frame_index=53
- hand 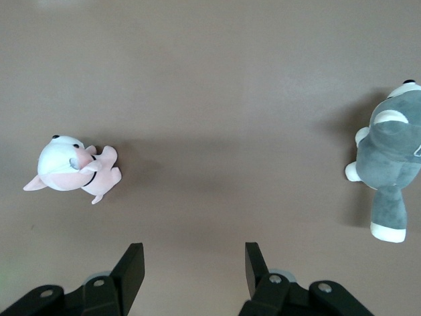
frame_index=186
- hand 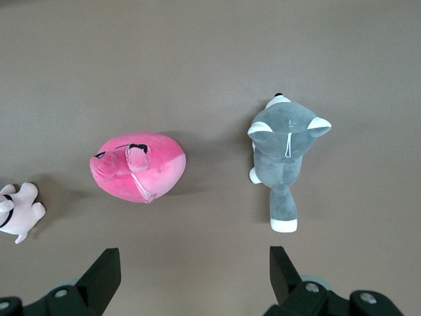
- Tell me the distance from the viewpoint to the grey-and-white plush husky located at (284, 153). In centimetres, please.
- 45.5 cm.
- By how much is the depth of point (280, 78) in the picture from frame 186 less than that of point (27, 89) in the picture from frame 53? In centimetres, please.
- 10.4 cm.
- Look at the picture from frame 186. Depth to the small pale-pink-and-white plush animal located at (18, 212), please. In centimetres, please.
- 57.5 cm.
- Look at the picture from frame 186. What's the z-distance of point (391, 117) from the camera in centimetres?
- 57.0 cm.
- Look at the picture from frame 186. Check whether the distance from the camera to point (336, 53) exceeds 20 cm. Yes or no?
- Yes.
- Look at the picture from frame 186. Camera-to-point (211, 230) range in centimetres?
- 63.0 cm.
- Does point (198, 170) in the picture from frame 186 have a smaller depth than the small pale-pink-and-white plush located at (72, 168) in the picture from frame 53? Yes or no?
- No.
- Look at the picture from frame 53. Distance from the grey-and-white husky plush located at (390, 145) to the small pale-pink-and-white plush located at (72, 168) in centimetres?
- 56.0 cm.
